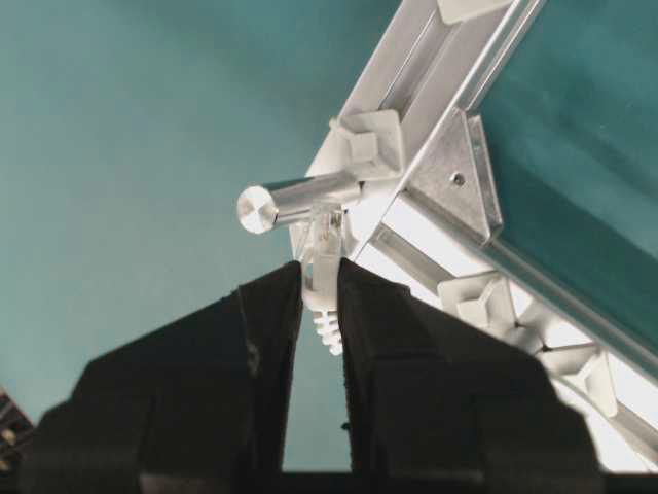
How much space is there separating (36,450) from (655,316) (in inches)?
7.22

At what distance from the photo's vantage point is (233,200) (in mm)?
269

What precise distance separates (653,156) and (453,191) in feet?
0.192

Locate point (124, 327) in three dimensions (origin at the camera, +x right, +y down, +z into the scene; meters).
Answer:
(-0.093, 0.033, 0.310)

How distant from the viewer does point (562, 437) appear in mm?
72

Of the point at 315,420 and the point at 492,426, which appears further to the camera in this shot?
the point at 315,420

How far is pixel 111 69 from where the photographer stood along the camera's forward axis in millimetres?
291

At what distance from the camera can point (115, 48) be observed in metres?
0.288

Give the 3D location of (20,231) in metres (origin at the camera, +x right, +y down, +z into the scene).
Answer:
(-0.153, -0.013, 0.336)

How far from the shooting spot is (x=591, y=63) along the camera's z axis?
0.198 metres

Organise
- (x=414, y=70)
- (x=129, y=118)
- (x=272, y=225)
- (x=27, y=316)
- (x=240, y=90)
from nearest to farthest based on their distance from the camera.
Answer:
1. (x=272, y=225)
2. (x=414, y=70)
3. (x=240, y=90)
4. (x=129, y=118)
5. (x=27, y=316)

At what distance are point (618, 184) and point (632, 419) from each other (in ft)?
0.224

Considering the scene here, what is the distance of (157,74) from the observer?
0.914 feet

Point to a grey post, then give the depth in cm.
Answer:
(293, 201), 16.8 cm

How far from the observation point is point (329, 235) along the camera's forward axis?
15.7 cm

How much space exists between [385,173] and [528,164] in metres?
0.049

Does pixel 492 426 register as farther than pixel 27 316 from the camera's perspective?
No

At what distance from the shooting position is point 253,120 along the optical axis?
0.851ft
